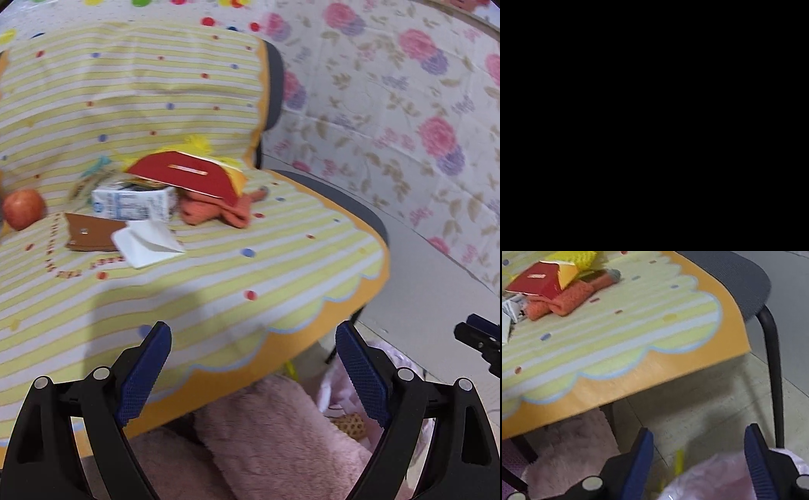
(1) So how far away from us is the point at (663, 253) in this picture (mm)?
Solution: 474 mm
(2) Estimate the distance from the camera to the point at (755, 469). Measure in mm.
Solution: 96 mm
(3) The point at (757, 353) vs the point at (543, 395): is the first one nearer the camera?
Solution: Nope
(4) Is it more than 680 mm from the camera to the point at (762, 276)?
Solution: Nope
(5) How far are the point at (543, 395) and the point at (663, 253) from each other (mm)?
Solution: 363 mm
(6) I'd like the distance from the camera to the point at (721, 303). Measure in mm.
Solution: 270 mm
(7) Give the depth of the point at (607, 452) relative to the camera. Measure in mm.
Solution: 410 mm
